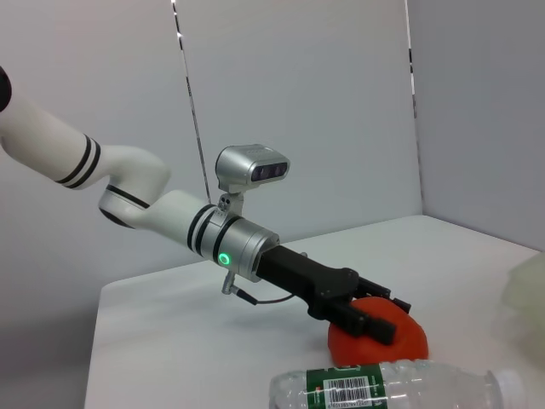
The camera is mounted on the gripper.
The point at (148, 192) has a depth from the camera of 23.8 inches.
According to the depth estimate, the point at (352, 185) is 38.3 inches from the camera.
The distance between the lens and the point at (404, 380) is 14.5 inches.
